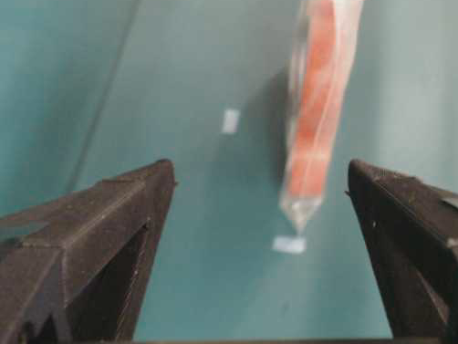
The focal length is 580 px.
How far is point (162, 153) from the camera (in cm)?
32.8
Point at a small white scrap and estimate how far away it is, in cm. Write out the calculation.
Pixel: (286, 244)
Edges: (273, 245), (306, 245)
Apparent span = 306 - 273 = 33 px
True span ≈ 1.7 cm
Depth = focal length * true span / apparent span = 580 * 1.7 / 33 = 29.9 cm
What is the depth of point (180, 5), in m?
0.398
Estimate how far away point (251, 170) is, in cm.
32.7
